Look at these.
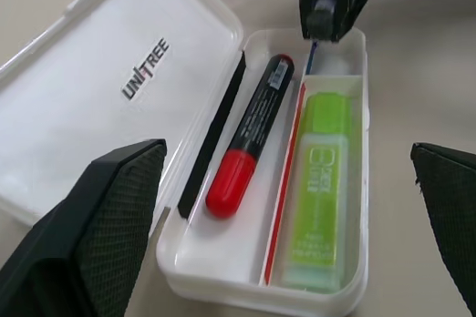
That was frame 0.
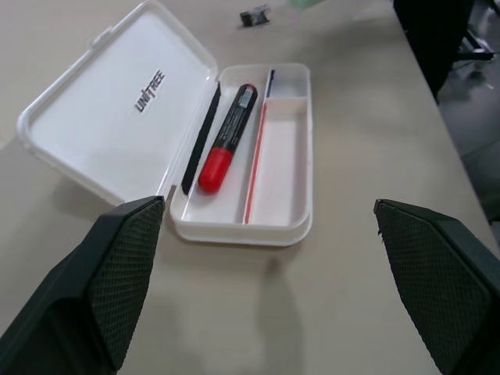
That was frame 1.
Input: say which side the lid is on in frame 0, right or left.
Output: left
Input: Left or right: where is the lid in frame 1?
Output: left
